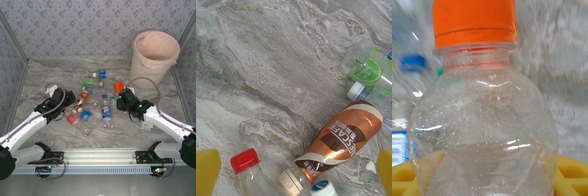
Of the point at (x=539, y=22) and the point at (x=571, y=130), the more remote from the camera is the point at (x=539, y=22).
In the depth comparison of the point at (x=561, y=189) and the point at (x=575, y=31), the closer one is the point at (x=561, y=189).
The vector from the point at (x=571, y=130) to the point at (x=539, y=22) has a length of 160 millimeters.
The Euclidean distance from the point at (x=563, y=119) to the point at (x=561, y=189) measures 167 millimeters.
Looking through the camera, the point at (x=581, y=135) is about 201 millimeters away.
The distance between the lens and the point at (x=563, y=119) is 206 millimeters.
The vector from the point at (x=582, y=94) to the point at (x=575, y=31) has a length of 93 millimeters.
The depth of the point at (x=582, y=94) is 211 millimeters.
